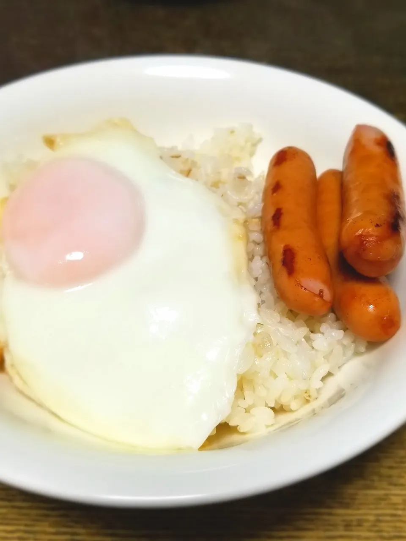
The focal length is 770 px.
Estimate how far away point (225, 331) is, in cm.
29.7
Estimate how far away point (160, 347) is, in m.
0.293
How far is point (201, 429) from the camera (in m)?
0.283
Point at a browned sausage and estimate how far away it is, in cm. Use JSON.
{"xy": [351, 286], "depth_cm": 30.5}
